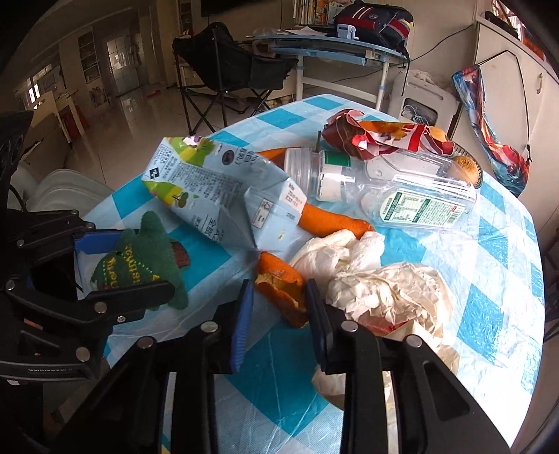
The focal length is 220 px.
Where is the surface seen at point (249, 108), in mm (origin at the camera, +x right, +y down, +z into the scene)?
(-208, -897, 1324)

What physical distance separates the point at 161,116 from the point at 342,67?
1.550 meters

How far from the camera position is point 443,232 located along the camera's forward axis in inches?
5.99

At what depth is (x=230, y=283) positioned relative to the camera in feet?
0.421

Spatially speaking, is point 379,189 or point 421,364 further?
point 379,189

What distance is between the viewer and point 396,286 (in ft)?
0.306

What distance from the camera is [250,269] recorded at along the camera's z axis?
134mm

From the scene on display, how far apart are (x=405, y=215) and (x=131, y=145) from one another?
1.733 m

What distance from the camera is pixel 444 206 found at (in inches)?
4.72

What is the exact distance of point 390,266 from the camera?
0.339ft

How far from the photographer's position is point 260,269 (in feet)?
0.405

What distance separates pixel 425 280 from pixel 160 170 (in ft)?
0.629

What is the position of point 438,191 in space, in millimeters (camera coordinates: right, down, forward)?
(108, -29, 115)

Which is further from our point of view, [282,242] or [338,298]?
[282,242]

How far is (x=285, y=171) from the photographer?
5.80 inches

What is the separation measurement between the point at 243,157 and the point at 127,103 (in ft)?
12.149

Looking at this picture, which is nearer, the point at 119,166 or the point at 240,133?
the point at 240,133

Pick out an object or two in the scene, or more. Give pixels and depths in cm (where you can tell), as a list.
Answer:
- red snack wrapper [367,140]: 11.3 cm
- toy [136,262]: 10.1 cm
- clear plastic bottle [402,189]
- curled orange peel [283,290]: 11.2 cm
